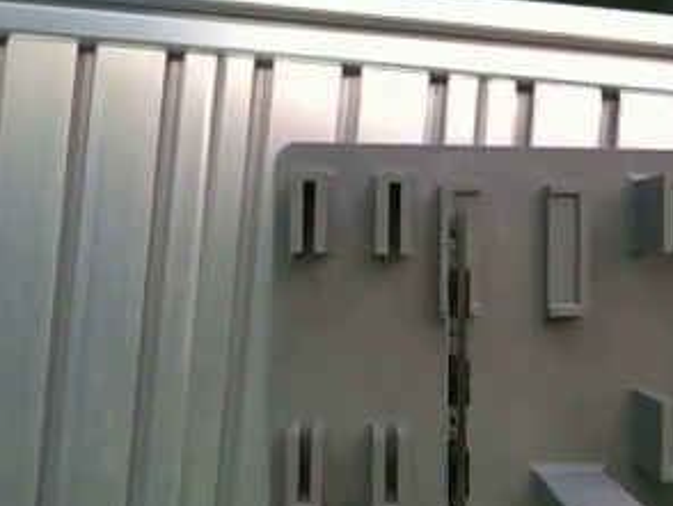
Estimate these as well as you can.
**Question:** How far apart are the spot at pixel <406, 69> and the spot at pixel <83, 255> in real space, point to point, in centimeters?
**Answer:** 16.6 cm

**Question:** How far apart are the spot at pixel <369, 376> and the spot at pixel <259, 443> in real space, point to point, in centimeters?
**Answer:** 5.7 cm

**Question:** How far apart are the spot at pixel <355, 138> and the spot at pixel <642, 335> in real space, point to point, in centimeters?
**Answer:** 15.6 cm

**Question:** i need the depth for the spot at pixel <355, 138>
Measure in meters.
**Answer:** 0.409 m

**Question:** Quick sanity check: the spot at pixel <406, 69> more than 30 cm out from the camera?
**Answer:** yep

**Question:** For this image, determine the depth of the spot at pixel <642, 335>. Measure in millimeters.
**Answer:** 398 mm

